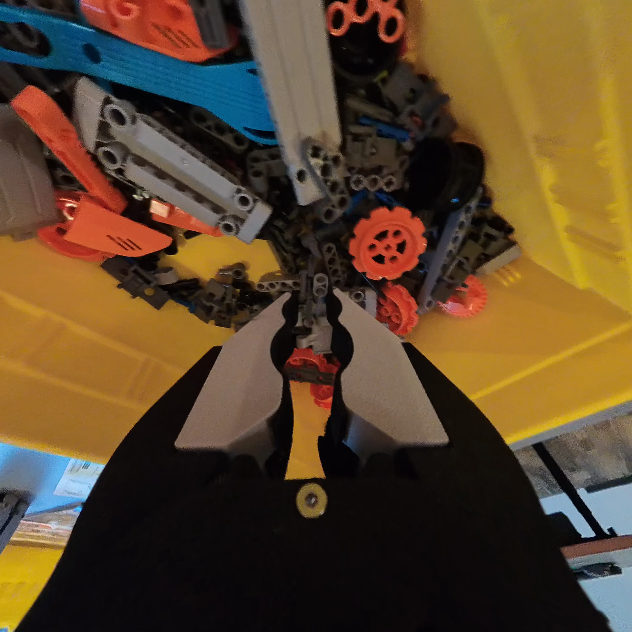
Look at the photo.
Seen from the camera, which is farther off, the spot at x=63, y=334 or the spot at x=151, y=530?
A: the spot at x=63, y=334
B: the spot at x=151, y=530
A
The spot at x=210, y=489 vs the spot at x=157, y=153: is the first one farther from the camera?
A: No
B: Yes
A
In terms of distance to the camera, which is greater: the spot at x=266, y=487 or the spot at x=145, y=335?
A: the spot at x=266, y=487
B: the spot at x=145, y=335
B
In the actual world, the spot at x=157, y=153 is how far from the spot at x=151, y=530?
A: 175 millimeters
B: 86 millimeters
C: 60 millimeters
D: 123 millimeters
D
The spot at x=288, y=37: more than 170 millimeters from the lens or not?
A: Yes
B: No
B
